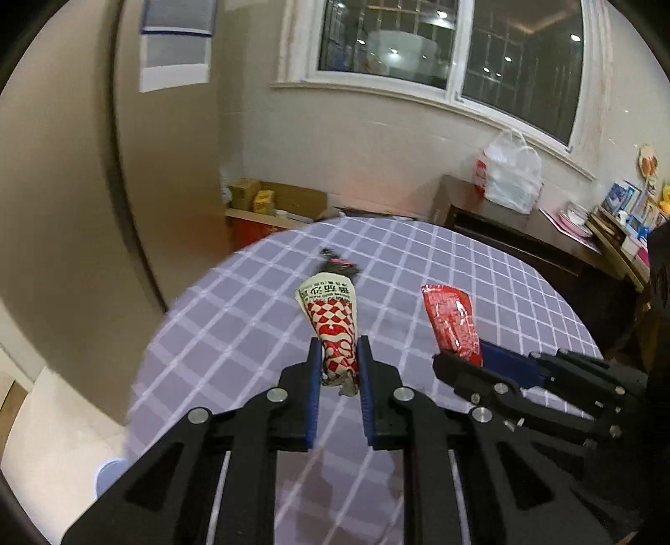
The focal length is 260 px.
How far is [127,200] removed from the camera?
0.499 meters

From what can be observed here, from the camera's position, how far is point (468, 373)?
0.349 feet

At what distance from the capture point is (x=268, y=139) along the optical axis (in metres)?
1.114

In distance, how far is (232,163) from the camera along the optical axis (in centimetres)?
123.6

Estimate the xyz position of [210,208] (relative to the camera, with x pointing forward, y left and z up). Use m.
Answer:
(0.898, 0.496, 0.281)

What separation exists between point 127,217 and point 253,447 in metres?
0.764

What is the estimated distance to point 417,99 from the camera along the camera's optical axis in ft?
2.688

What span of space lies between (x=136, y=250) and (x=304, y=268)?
644 mm

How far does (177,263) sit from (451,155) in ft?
3.813

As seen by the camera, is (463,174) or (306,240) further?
(463,174)

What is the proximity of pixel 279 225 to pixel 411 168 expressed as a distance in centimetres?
63.7

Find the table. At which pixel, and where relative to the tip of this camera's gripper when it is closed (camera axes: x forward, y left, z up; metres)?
(524, 294), offset (0.164, -0.265, 0.015)

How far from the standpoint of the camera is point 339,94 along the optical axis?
90.5 centimetres

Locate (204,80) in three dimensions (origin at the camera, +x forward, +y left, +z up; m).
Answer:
(0.571, 0.436, 0.655)

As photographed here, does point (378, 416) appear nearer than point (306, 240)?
Yes

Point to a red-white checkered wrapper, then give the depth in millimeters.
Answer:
[333, 323], 116 millimeters

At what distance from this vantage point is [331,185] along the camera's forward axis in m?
1.193

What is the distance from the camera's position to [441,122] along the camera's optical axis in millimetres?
859

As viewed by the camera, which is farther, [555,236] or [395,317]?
[555,236]
